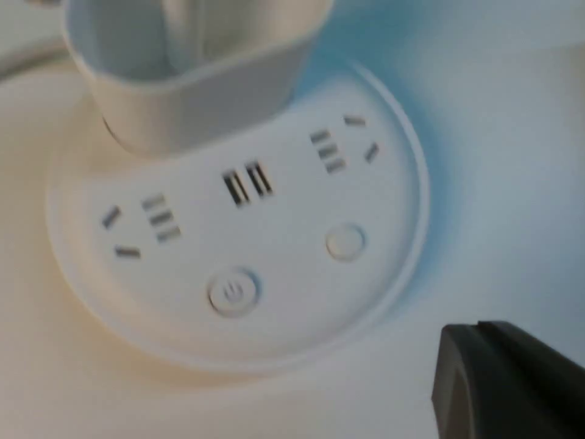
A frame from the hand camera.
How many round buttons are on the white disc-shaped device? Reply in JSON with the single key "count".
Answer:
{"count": 2}
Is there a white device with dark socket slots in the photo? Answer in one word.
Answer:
Yes
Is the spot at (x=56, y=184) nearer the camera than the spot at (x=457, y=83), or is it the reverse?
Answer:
the spot at (x=56, y=184)
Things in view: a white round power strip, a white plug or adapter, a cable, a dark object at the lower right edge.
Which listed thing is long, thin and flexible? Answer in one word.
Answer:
Cable
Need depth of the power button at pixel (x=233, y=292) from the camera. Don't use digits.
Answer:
eighteen centimetres
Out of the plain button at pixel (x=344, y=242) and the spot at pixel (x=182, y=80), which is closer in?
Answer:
the spot at pixel (x=182, y=80)
